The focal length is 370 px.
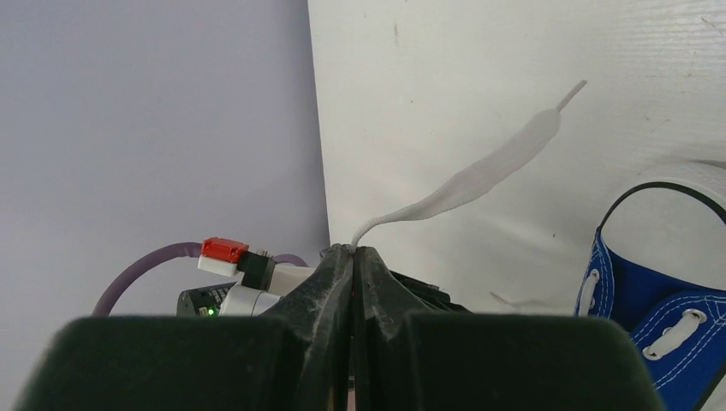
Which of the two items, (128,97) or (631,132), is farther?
(128,97)

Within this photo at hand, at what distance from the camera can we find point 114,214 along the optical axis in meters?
0.628

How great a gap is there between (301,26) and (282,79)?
101 millimetres

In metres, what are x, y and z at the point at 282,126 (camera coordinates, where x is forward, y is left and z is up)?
(0.721, 0.152, 0.152)

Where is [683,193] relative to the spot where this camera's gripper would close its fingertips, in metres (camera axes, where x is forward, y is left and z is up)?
(0.037, -0.168, 0.024)

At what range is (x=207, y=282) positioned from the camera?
0.742m

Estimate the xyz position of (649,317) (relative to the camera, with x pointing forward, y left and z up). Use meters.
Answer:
(0.209, -0.166, -0.065)

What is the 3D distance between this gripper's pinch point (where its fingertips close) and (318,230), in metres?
0.690

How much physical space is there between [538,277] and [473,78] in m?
0.190

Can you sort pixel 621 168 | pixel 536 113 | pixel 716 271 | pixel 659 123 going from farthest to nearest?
pixel 536 113, pixel 621 168, pixel 659 123, pixel 716 271

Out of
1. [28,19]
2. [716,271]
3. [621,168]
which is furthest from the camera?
[28,19]

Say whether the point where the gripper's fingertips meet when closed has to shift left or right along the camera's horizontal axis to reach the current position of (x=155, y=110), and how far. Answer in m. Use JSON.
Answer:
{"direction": "left", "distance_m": 0.339}

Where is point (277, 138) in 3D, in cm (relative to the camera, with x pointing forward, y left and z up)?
(72.4, 16.1, 12.9)

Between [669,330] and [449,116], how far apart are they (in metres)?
0.250

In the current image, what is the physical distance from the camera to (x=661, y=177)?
197mm

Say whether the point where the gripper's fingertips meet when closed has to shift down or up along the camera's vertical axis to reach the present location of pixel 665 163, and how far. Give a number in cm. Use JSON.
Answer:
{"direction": "up", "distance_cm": 4.3}

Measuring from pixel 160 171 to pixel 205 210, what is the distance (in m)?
0.105

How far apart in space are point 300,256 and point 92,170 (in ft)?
1.379

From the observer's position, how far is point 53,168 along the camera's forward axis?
569 millimetres

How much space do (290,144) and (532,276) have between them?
0.537 meters

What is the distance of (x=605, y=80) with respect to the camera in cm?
24.1

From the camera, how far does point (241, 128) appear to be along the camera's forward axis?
0.687 meters

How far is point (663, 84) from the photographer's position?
214 millimetres

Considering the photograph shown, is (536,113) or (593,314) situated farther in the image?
(536,113)

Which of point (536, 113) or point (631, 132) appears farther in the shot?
point (536, 113)

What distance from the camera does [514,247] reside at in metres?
0.341

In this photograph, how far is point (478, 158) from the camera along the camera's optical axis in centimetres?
35.7
